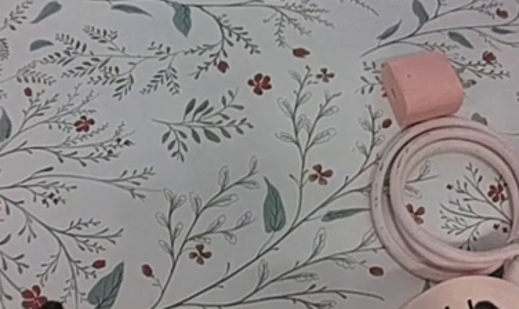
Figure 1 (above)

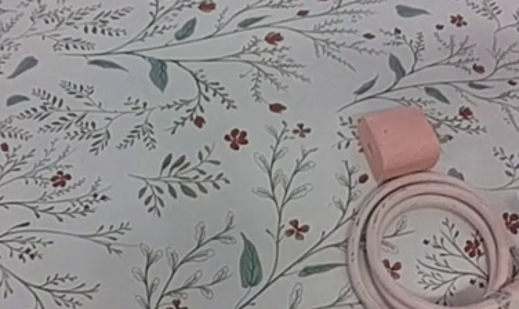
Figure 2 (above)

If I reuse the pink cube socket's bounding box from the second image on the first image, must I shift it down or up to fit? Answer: up
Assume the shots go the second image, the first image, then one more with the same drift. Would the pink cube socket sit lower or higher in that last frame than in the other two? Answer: higher
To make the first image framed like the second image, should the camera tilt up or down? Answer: up
